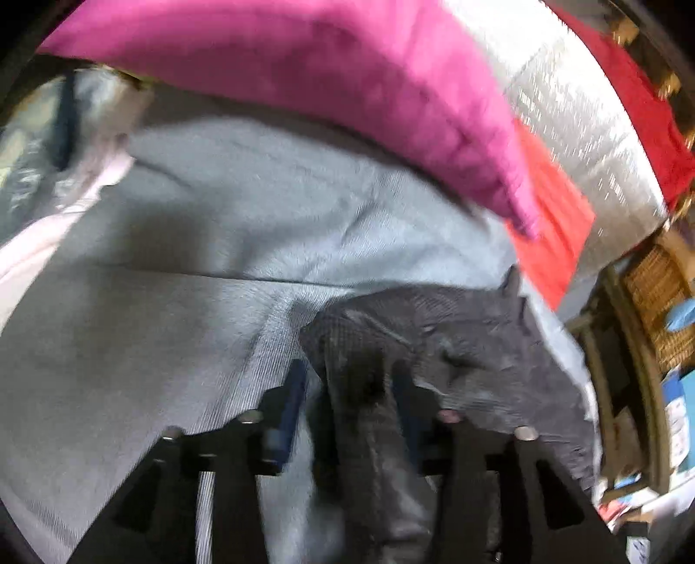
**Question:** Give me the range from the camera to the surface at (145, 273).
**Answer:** Roughly 12.5 centimetres.

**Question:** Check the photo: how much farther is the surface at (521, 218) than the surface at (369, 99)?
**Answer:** Roughly 5.2 centimetres.

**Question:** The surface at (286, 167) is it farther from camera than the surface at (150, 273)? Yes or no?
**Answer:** Yes.

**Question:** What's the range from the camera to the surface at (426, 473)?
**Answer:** Roughly 6.8 centimetres.

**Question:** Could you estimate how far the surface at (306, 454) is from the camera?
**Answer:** Roughly 11.6 centimetres.

